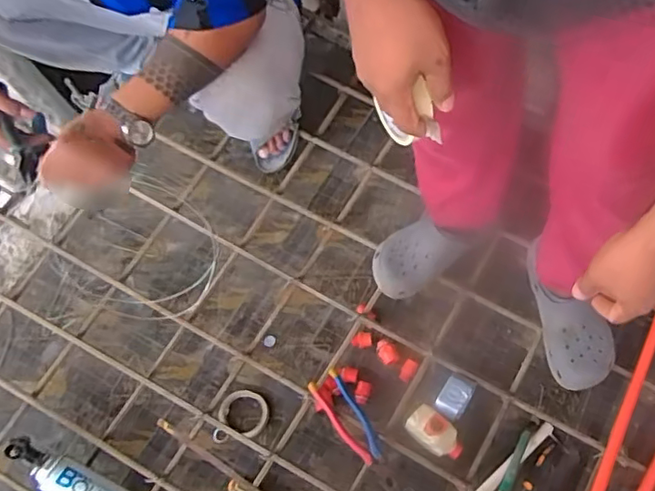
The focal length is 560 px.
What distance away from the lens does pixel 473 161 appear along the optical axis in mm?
894

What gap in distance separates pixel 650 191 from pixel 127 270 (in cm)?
99.9

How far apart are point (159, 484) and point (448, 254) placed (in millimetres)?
686

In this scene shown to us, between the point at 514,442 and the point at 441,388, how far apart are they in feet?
0.558

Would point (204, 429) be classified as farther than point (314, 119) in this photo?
No

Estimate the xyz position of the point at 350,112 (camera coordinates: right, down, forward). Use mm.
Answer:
(57, -290, 1293)

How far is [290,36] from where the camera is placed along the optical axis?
3.197 feet

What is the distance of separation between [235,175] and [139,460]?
62.5 cm

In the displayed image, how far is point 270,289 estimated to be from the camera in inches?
47.71

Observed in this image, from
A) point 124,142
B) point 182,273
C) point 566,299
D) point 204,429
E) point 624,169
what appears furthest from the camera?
point 182,273

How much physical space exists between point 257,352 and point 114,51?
2.115ft

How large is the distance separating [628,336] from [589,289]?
603 millimetres

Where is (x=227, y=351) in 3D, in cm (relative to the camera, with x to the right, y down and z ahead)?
(-19.7, 21.8, 114.8)

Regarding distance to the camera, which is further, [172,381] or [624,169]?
[172,381]

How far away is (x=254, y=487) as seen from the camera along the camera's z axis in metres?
1.005

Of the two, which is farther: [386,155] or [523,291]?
[386,155]

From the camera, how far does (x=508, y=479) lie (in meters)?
0.907

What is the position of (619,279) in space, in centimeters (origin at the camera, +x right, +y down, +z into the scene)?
(28.8, 3.3, 51.6)

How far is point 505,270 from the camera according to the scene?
3.711 feet

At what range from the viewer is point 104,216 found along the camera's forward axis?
138.1 centimetres

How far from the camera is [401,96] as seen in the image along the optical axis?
549mm

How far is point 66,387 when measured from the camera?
1212 mm

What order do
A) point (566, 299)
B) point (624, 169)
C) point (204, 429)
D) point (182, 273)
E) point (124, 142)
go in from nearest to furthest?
1. point (624, 169)
2. point (124, 142)
3. point (566, 299)
4. point (204, 429)
5. point (182, 273)
